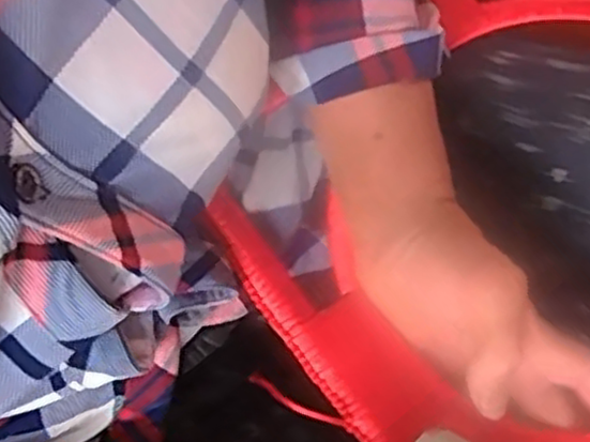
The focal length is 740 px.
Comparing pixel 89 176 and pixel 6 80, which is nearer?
pixel 6 80

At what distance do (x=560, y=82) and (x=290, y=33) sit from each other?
0.500 ft

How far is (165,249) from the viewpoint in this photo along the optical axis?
31.1cm

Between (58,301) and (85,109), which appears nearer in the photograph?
(85,109)

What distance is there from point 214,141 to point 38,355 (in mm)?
112

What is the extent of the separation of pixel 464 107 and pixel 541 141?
4.7 cm

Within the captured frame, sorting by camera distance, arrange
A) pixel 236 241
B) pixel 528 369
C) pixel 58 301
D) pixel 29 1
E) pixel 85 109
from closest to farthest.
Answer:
1. pixel 29 1
2. pixel 85 109
3. pixel 58 301
4. pixel 528 369
5. pixel 236 241

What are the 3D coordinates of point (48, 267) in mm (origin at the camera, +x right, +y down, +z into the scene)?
(-95, 19, 307)

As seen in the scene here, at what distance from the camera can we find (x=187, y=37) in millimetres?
298

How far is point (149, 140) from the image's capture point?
0.302 metres

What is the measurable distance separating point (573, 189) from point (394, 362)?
0.137 metres

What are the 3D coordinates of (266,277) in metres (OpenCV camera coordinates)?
(-0.014, 0.030, 0.387)

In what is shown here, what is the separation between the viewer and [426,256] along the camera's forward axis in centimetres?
32.5

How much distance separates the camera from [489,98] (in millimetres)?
403

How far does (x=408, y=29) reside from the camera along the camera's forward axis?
0.357 meters

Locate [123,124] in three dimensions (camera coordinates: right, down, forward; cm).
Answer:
(-6.3, -3.6, 29.3)

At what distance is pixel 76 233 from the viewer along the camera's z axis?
0.285 meters

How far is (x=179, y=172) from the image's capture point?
1.048 ft

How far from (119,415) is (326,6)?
22.4cm

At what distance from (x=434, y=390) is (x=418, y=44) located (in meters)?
0.173

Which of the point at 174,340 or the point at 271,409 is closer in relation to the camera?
the point at 174,340

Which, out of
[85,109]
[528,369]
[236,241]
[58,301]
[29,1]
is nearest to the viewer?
[29,1]

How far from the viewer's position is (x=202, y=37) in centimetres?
30.3
